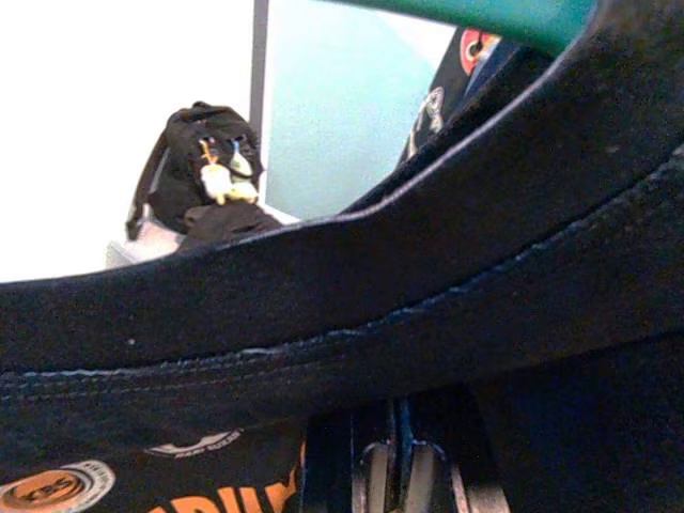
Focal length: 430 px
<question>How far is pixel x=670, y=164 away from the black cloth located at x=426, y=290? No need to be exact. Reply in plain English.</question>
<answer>The actual distance between pixel x=670, y=164 and the black cloth located at x=426, y=290 is close to 3 cm.</answer>
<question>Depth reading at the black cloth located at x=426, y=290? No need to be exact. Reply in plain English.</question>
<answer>From the lens, the black cloth located at x=426, y=290 is about 6 cm away.</answer>
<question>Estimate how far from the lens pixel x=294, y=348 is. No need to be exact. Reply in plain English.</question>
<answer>Pixel x=294, y=348 appears at a camera distance of 6 cm.</answer>
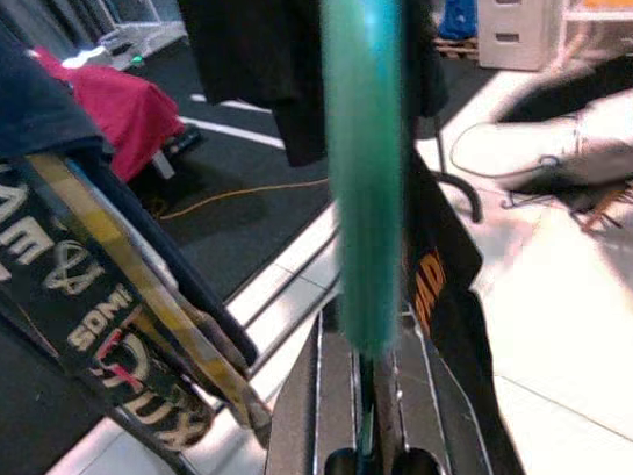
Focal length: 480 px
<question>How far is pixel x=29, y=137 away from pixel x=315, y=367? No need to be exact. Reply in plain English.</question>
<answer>The actual distance between pixel x=29, y=137 and pixel x=315, y=367 is close to 38 cm.</answer>
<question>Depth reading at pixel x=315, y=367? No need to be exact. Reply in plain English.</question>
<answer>From the lens, pixel x=315, y=367 is about 8 cm away.</answer>
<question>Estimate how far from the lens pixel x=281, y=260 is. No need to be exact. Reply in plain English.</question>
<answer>Pixel x=281, y=260 appears at a camera distance of 136 cm.</answer>
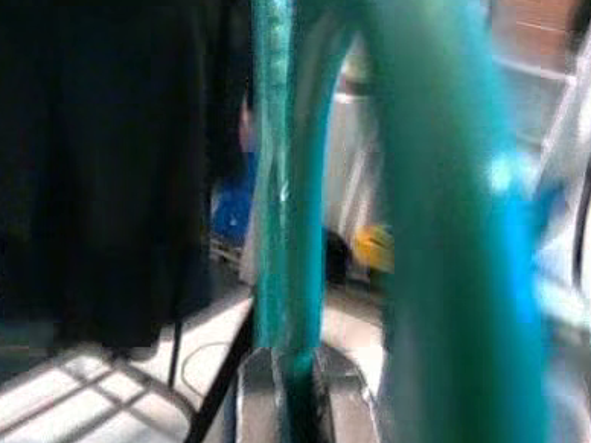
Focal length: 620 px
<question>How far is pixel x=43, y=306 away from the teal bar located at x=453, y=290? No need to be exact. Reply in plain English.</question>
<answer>The actual distance between pixel x=43, y=306 and the teal bar located at x=453, y=290 is close to 93 cm.</answer>
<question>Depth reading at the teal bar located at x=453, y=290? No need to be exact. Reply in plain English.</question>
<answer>From the lens, the teal bar located at x=453, y=290 is about 6 cm away.</answer>
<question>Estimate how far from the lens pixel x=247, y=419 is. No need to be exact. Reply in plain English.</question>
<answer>Pixel x=247, y=419 appears at a camera distance of 8 cm.</answer>
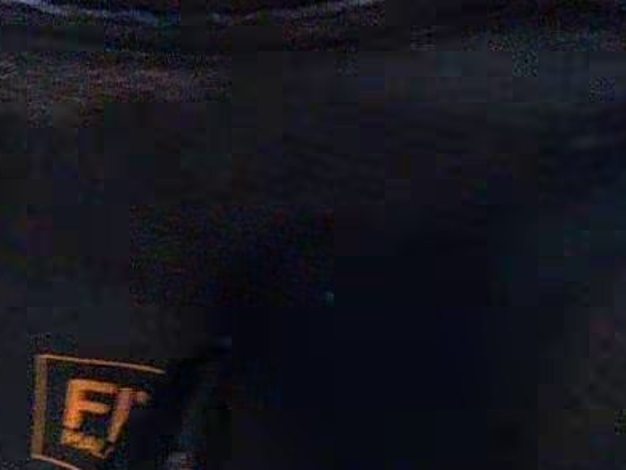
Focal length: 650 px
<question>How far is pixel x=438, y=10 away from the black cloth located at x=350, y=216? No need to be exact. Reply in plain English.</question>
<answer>The actual distance between pixel x=438, y=10 and the black cloth located at x=350, y=216 is close to 3 cm.</answer>
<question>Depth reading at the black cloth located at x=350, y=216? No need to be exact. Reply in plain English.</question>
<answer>From the lens, the black cloth located at x=350, y=216 is about 9 cm away.</answer>
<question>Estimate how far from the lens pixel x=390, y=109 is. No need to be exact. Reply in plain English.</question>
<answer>Pixel x=390, y=109 appears at a camera distance of 8 cm.</answer>
